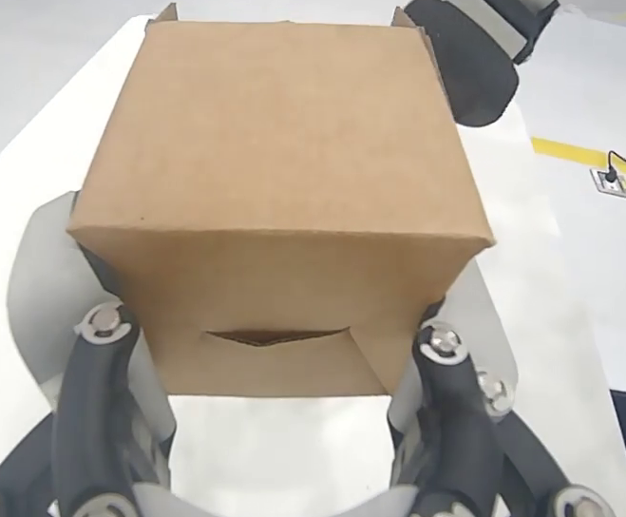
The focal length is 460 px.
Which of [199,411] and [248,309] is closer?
[248,309]

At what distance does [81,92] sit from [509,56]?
1.606 ft

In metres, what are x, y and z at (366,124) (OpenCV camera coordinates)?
(0.012, -0.029, 0.099)

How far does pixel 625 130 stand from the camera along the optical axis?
6.004ft

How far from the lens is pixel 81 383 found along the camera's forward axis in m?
0.073

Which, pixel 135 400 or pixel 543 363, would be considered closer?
pixel 135 400

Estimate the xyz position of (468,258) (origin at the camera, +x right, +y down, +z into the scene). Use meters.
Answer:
(0.030, 0.000, 0.090)

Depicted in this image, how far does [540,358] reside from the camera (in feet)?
1.341

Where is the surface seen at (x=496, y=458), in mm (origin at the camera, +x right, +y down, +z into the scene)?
(29, 31, 74)

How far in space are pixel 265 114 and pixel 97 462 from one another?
0.074 metres

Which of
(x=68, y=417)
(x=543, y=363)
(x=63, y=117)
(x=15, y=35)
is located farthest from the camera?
(x=15, y=35)

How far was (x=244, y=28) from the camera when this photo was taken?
0.124 metres

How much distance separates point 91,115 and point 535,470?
53.3 centimetres

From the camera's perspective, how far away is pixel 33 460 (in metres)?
0.078

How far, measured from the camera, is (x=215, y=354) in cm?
11.6

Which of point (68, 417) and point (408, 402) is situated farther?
point (408, 402)

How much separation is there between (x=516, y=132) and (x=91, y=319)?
65.3cm

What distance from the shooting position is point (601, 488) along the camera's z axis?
0.346m

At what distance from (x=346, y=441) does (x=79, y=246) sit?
0.934 ft

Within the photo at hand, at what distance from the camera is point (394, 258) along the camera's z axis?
0.088 meters

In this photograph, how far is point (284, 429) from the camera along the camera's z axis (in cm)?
32.3

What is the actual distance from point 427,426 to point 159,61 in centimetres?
10.6

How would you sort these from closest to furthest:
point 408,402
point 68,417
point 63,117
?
point 68,417
point 408,402
point 63,117
